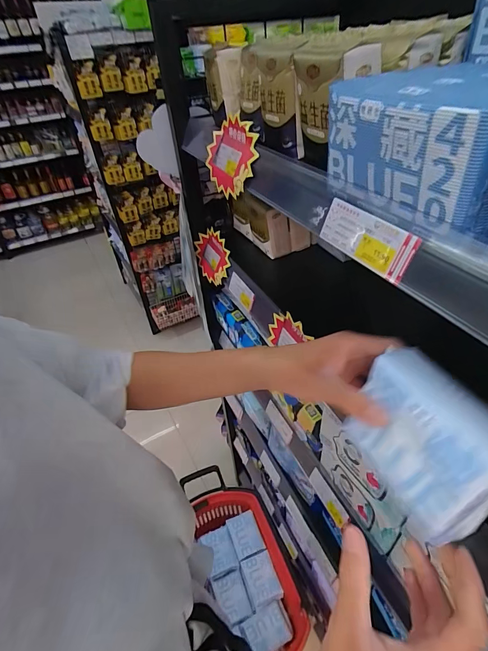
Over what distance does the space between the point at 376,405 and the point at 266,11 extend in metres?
0.663

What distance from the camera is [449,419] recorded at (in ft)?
0.776

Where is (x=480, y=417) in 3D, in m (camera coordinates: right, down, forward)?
(0.160, 0.062, 0.232)

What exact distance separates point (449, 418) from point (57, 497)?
31.0 cm

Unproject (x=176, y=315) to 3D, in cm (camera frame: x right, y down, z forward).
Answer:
(-41.6, -6.4, 211.2)

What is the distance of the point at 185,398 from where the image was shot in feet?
1.324

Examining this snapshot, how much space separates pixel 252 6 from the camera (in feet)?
1.782

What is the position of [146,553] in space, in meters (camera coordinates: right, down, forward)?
(-0.106, 0.248, 0.372)

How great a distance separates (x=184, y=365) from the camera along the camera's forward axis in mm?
393

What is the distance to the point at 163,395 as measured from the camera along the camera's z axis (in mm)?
413

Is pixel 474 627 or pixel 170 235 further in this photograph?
pixel 170 235

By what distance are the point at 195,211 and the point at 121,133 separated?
1.019 m

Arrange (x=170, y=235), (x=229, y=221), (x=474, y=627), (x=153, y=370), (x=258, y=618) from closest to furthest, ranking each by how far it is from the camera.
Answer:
(x=474, y=627) < (x=153, y=370) < (x=229, y=221) < (x=258, y=618) < (x=170, y=235)

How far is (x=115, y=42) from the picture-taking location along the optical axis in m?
1.362

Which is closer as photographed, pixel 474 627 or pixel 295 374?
pixel 474 627

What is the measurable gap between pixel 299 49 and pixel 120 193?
1.504 meters

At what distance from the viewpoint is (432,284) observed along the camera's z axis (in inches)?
9.84

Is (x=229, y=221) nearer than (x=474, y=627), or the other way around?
(x=474, y=627)

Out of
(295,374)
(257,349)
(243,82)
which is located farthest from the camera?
(243,82)

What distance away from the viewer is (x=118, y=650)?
0.288 m

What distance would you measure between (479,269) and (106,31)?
174.4 centimetres

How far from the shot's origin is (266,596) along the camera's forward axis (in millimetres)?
968

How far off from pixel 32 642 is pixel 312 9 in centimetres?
93.4
